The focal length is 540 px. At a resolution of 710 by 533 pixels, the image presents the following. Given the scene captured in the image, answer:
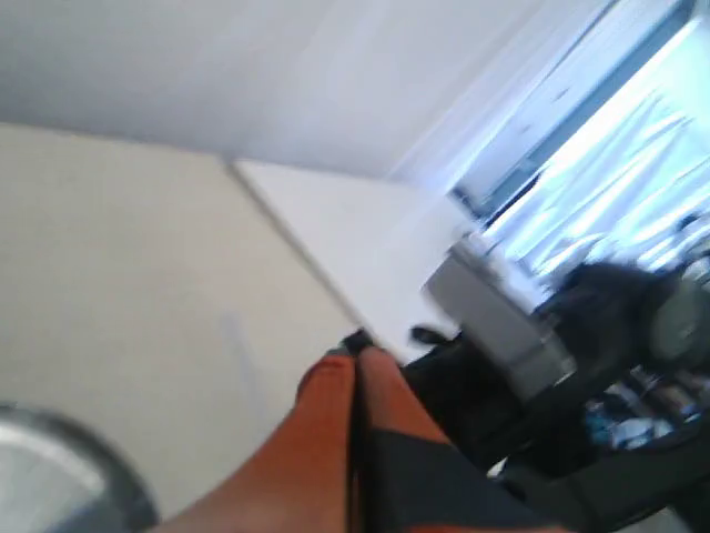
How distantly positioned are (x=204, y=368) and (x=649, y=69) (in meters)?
3.061

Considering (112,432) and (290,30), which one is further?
(290,30)

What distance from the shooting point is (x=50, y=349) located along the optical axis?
503 millimetres

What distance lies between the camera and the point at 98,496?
16.90 inches

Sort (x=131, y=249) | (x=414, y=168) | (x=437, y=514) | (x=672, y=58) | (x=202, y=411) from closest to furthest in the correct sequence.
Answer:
(x=437, y=514)
(x=202, y=411)
(x=131, y=249)
(x=414, y=168)
(x=672, y=58)

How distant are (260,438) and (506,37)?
1.381 m

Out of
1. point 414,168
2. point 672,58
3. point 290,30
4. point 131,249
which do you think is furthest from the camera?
point 672,58

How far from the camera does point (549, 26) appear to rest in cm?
169.9

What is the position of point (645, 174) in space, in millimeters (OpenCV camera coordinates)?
(1556, -356, 2944)

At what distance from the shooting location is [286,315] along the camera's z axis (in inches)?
31.85

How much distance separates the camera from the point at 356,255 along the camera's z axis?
3.856 ft

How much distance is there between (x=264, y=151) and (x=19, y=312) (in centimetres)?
78.2

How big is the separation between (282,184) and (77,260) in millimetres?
624

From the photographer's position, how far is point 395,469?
0.238ft

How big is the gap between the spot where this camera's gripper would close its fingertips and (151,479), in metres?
0.433

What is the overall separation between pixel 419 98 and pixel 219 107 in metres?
0.657

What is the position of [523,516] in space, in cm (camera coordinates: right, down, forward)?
(1.9, 3.1, 6.2)

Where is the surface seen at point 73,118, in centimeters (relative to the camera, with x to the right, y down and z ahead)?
(-44.2, -19.4, 87.0)

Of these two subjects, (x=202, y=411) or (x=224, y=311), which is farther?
(x=224, y=311)

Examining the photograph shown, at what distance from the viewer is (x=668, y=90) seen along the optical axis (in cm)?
287.9

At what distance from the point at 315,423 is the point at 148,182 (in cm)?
81.6

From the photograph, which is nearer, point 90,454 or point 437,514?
point 437,514

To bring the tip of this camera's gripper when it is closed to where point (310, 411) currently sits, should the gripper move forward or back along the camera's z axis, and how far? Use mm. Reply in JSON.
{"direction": "back", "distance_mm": 32}

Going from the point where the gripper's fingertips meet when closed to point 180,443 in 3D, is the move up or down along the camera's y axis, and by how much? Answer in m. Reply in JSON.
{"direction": "down", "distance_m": 0.160}

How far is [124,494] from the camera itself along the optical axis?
0.442 m

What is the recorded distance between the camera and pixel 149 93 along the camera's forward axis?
92.3cm

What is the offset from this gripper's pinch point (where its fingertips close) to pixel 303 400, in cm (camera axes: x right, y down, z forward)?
(-1.0, -0.5, -2.8)
